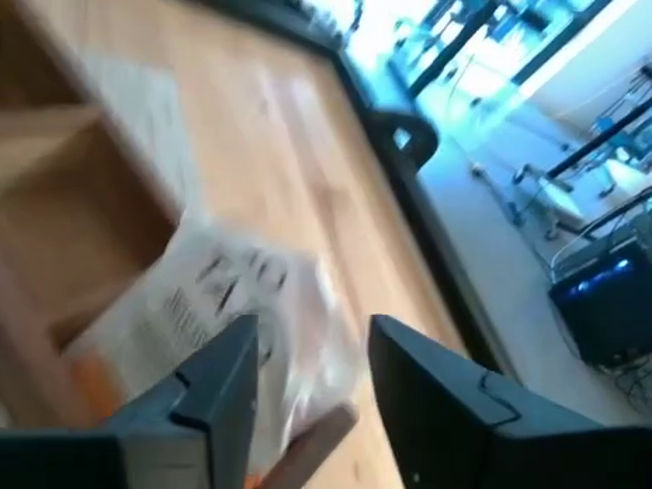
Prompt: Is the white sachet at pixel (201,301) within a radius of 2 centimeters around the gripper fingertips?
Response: no

